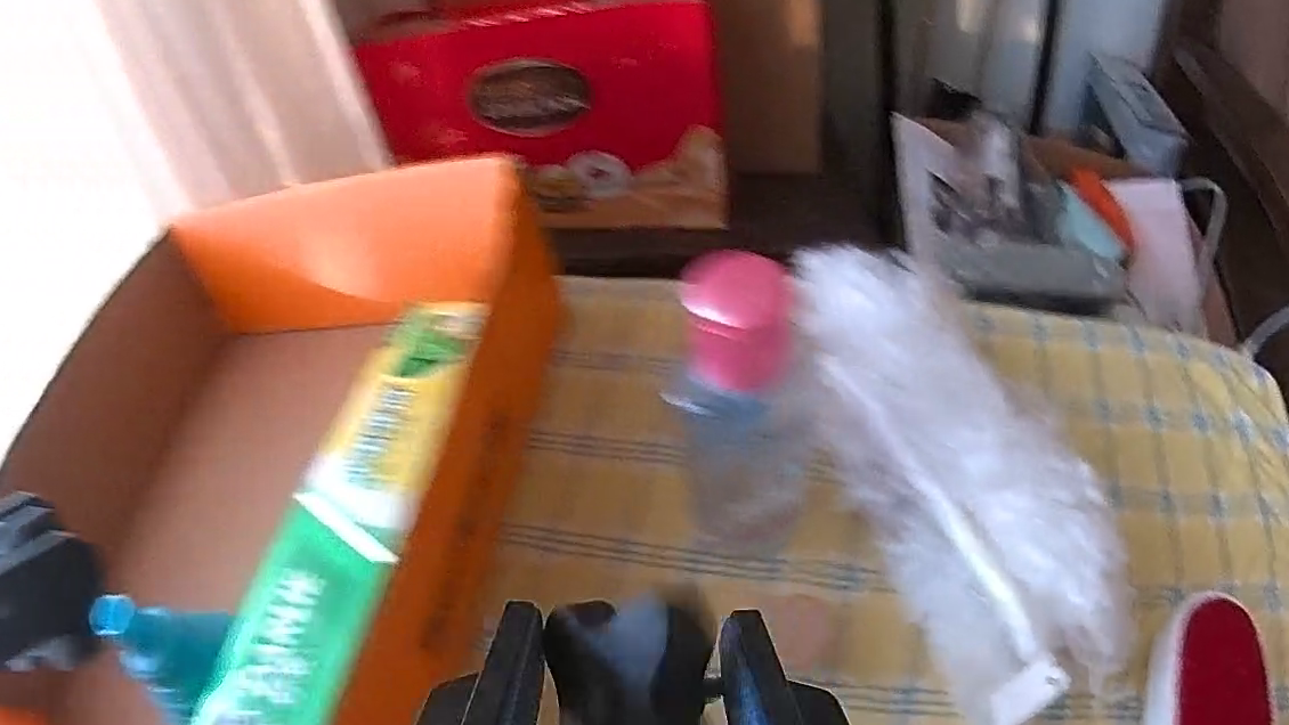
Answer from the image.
What should the robot do to move the box at (176, 429) to where the pink cap at (734, 294) is? Give the distances along the camera's left/right, up/down and forward/back.
right by 299 mm, up by 29 mm, back by 187 mm

width of the pink cap at (734, 294) more than 40 mm?
no

